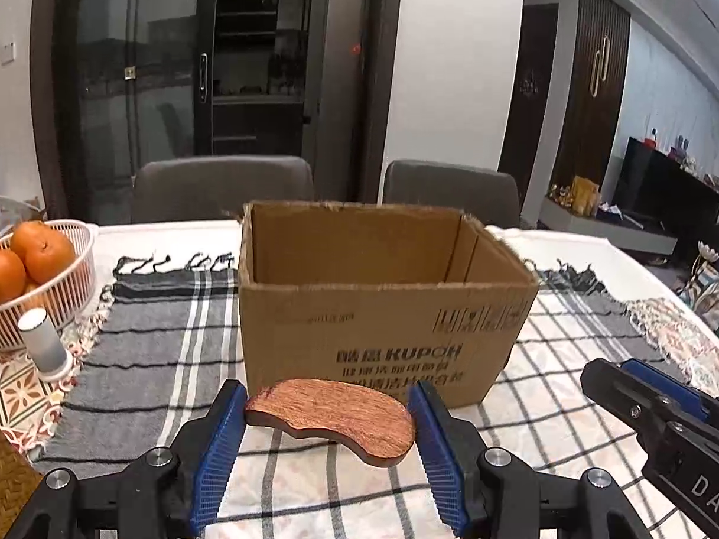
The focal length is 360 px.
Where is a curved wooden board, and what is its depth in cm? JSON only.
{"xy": [372, 424], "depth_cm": 10.7}
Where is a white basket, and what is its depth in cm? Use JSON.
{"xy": [64, 295], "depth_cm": 36.5}
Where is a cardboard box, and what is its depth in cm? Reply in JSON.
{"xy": [382, 298], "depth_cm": 23.7}
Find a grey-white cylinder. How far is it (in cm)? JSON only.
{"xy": [44, 346], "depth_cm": 29.2}
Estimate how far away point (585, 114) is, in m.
2.072
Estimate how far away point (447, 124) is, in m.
1.397
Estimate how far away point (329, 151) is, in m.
1.637
